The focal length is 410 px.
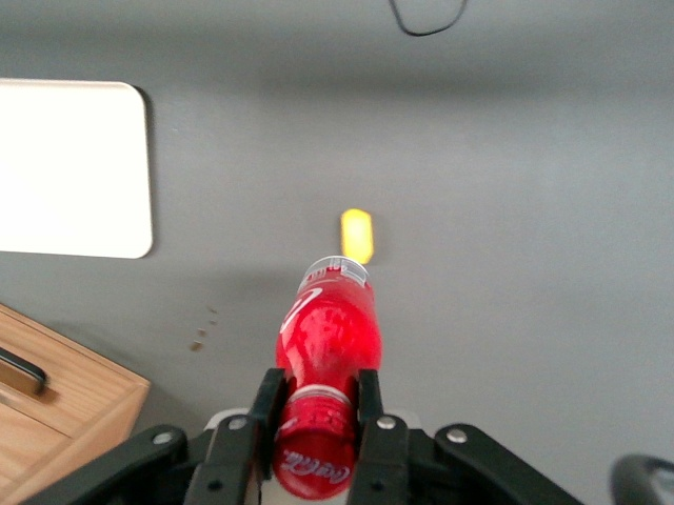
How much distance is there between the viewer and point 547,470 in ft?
2.20

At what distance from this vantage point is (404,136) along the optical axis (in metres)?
0.59

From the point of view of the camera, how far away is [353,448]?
118mm

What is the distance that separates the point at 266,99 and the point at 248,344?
15.23 inches

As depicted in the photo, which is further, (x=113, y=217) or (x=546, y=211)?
(x=113, y=217)

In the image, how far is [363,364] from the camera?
15.8 cm

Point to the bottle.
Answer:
(326, 330)

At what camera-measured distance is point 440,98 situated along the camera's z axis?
572 millimetres

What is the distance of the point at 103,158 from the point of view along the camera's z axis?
0.63 metres

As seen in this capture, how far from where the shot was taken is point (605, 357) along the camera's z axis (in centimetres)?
62.6

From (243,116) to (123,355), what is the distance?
0.45m

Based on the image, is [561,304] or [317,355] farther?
[561,304]

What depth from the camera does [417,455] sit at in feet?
0.33

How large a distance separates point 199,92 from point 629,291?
707 mm

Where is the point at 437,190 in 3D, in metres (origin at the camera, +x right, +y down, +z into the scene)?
(0.141, -0.091, 0.597)

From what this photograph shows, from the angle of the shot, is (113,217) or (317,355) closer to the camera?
(317,355)

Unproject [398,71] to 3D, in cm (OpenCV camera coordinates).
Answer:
(8.0, -25.7, 57.0)

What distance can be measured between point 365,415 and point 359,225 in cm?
46.4
